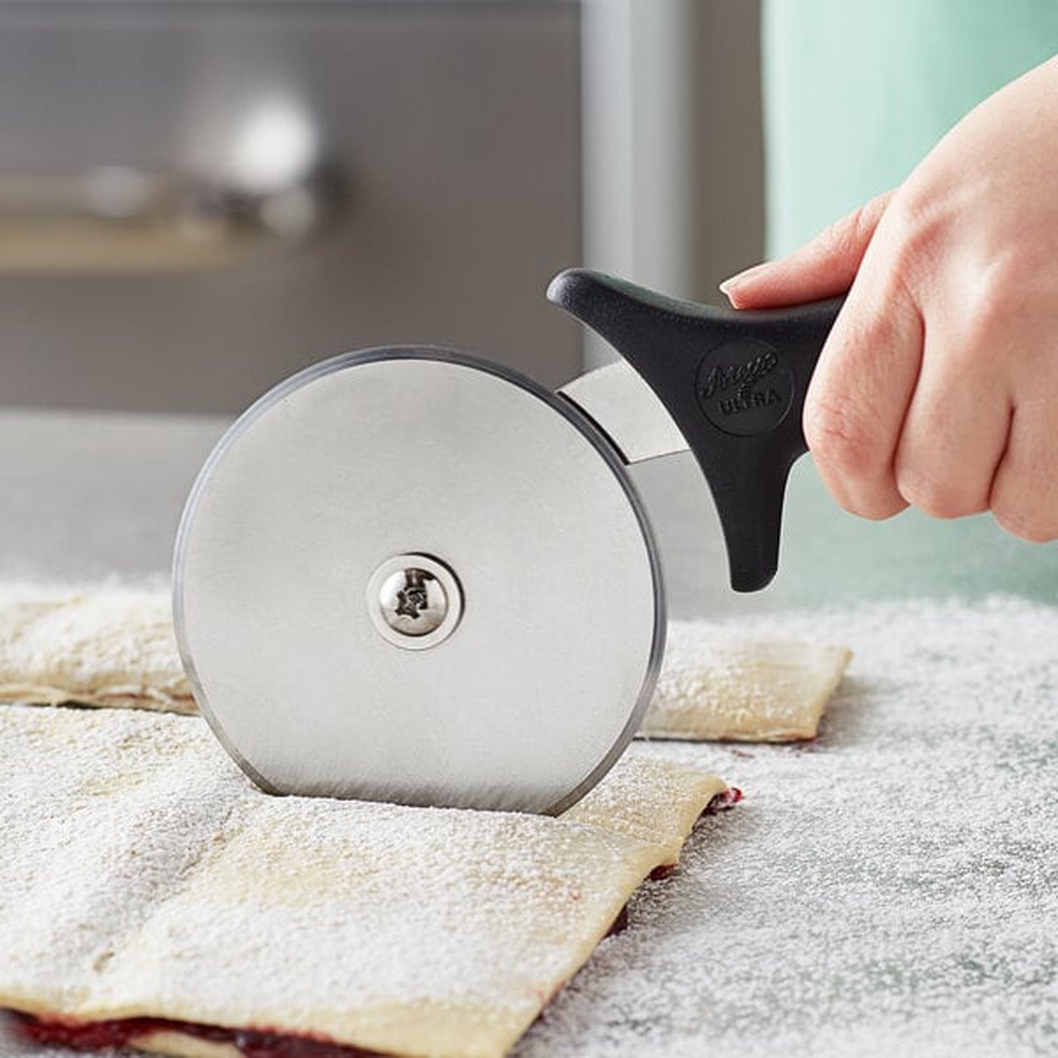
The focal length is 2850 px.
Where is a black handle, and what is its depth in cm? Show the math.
Position in the image: (720, 395)
Endpoints: (600, 272), (776, 565)
Span in the image = √((776 - 600)² + (565 - 272)²) = 342 px
True span ≈ 7.1 cm
Distance = focal length · true span / span in the image = 2850 · 7.1 / 342 = 59.2 cm
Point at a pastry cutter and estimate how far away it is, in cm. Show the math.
Position in the image: (475, 551)
Endpoints: (205, 715), (834, 318)
Span in the image = √((834 - 205)² + (715 - 318)²) = 744 px
True span ≈ 15.5 cm
Distance = focal length · true span / span in the image = 2850 · 15.5 / 744 = 59.4 cm
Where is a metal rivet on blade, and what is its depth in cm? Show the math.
Position in the image: (415, 602)
Endpoints: (381, 565), (447, 637)
Span in the image = √((447 - 381)² + (637 - 565)²) = 98 px
True span ≈ 2.0 cm
Distance = focal length · true span / span in the image = 2850 · 2.0 / 98 = 58.2 cm
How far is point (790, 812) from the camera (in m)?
0.63
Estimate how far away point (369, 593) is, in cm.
59.8
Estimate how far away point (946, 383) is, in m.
0.56
